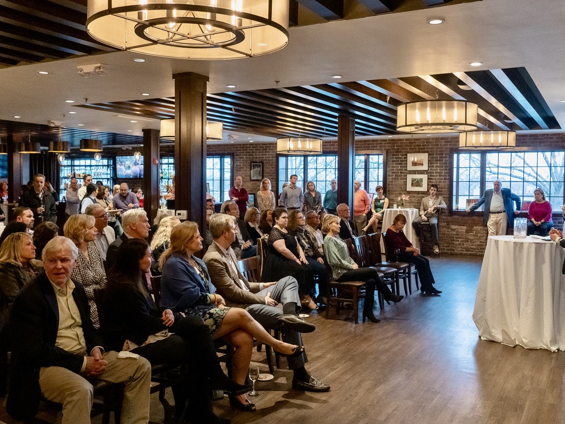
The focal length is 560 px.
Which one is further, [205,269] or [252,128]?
[252,128]

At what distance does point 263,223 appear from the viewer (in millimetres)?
7886

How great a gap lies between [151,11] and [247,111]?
7.50 metres

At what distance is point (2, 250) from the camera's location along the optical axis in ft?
12.2

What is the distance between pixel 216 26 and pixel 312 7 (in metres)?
1.80

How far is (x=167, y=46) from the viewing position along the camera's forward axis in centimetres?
294

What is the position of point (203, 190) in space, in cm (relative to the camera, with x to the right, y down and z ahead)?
(-97, -27, 689)

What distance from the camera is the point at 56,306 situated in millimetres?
2951

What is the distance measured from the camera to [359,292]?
636 cm

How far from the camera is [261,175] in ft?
56.8

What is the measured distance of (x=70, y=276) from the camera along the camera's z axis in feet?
11.1

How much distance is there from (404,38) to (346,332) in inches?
117

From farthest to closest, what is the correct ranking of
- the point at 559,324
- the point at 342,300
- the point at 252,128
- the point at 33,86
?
the point at 252,128
the point at 33,86
the point at 342,300
the point at 559,324

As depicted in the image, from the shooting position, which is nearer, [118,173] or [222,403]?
[222,403]

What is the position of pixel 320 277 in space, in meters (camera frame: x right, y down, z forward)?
(0.48, 0.82, 7.05)

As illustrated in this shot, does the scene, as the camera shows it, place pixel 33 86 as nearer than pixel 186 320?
No

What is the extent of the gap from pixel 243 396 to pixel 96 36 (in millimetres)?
2523

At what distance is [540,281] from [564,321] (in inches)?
17.2

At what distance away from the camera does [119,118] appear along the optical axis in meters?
11.4

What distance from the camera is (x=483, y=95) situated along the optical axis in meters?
7.82

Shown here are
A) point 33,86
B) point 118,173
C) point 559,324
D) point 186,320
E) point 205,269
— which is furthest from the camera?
point 118,173

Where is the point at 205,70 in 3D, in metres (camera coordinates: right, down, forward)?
(-0.90, -1.64, 6.50)

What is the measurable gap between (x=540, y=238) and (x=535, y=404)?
210 cm
